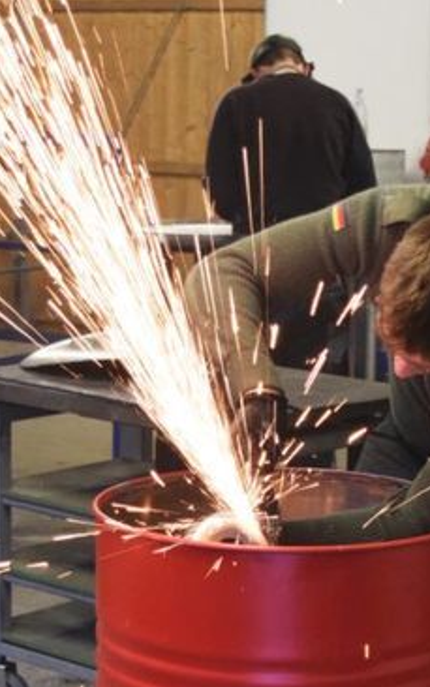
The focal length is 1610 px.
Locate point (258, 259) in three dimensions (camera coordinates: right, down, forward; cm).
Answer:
(7, -13, 246)

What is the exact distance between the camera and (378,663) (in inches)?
81.7

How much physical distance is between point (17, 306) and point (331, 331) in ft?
17.6

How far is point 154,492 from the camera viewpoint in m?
2.48

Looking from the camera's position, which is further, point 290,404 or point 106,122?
point 106,122

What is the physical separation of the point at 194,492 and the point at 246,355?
27 centimetres

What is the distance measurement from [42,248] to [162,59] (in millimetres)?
1335

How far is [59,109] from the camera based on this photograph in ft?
15.4

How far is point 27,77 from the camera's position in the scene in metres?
7.35

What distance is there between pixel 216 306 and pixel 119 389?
1.02m

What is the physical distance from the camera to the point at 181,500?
249 cm

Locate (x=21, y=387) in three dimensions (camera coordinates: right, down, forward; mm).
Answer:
(-417, 96, 3492)

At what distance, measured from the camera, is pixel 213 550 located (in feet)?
6.65

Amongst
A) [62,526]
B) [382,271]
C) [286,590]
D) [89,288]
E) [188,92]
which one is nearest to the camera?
[286,590]

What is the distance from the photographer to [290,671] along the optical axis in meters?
2.04

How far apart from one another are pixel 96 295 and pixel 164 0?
22.1ft

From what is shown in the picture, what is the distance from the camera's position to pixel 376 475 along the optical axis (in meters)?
2.53

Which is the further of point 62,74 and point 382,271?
point 62,74

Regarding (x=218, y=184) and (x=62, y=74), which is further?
(x=62, y=74)

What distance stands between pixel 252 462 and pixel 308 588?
1.25 ft

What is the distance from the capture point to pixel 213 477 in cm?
241

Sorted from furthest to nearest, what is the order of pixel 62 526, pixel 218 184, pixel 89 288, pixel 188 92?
pixel 188 92 → pixel 218 184 → pixel 62 526 → pixel 89 288

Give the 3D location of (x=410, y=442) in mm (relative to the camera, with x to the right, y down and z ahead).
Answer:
(316, 159, 2601)
